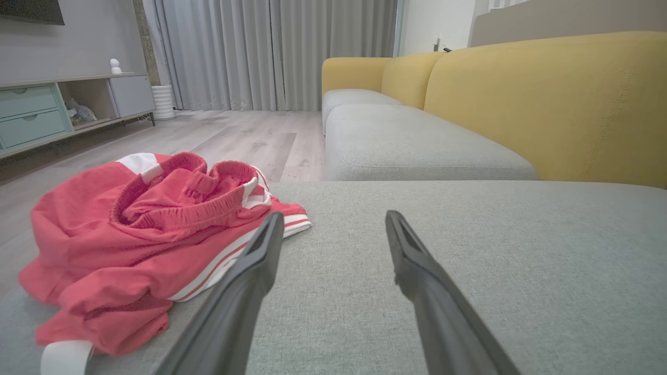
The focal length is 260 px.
front-most of the spot at pixel (209,279), the spot at pixel (151,21): the spot at pixel (209,279)
front-most of the spot at pixel (246,62), the spot at pixel (544,25): the spot at pixel (544,25)
front-most of the spot at pixel (189,236), the spot at pixel (188,175): the spot at pixel (189,236)
the spot at pixel (345,42) depth: 3249 mm
the spot at pixel (246,62) → the spot at pixel (189,236) length: 3711 mm
